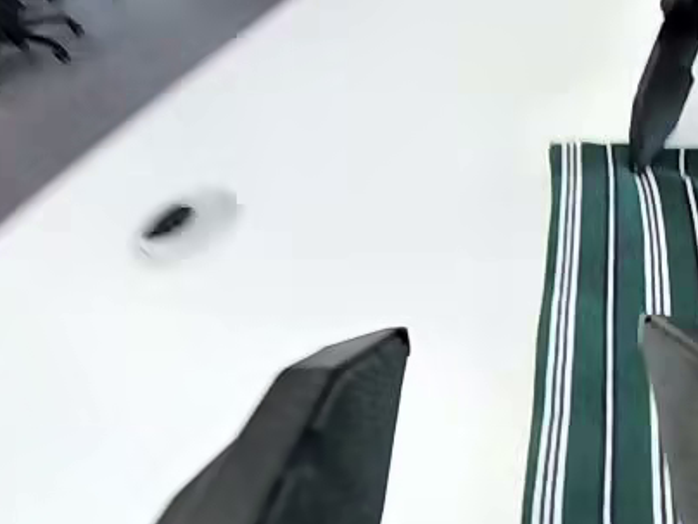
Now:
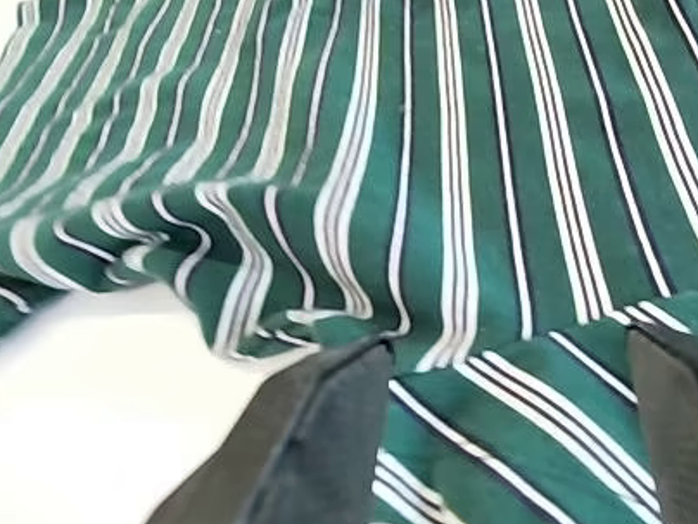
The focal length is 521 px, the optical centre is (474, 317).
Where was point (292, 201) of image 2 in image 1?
moved
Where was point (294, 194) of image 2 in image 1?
moved
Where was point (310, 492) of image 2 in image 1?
on the gripper
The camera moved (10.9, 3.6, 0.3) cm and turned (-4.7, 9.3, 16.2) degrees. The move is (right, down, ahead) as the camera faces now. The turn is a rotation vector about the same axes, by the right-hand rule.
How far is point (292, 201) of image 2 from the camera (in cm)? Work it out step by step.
Match in image 1: it moved, so can't triangulate
Depth ≈ 20.9 cm
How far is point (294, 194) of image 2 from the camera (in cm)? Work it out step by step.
Match in image 1: it moved, so can't triangulate
Depth ≈ 21.1 cm
